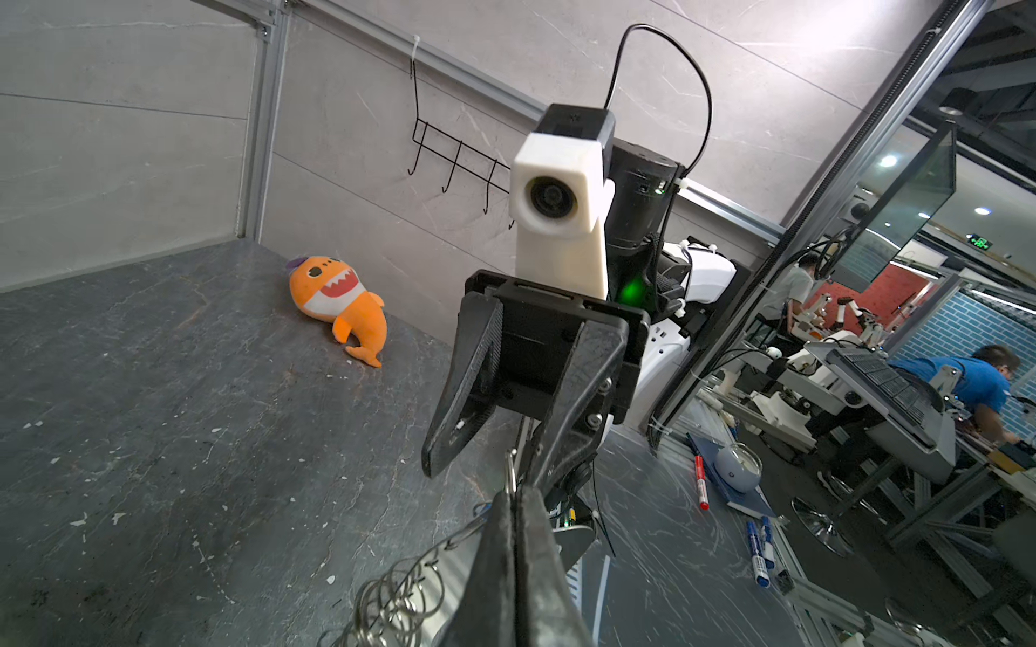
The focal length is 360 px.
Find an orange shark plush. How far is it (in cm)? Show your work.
Position in the image: (329, 293)
Endpoints: (294, 259), (385, 342)
Size in the image = √((385 - 294)² + (342 - 259)²) = 123 px
True size ≈ 21.4 cm
Distance from the camera = focal length × true size / size in the image = 360 × 21.4 / 123 = 62.6 cm
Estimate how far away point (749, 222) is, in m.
0.65
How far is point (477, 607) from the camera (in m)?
0.06
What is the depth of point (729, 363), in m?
0.73
